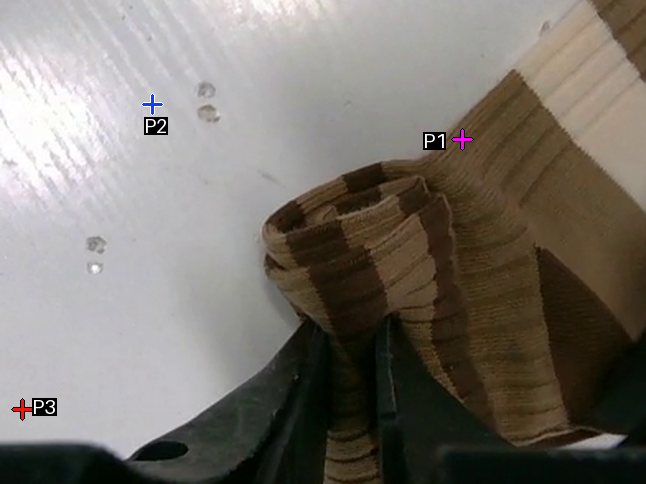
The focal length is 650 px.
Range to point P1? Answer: 156 millimetres
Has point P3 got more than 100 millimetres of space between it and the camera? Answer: yes
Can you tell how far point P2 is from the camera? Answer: 147 millimetres
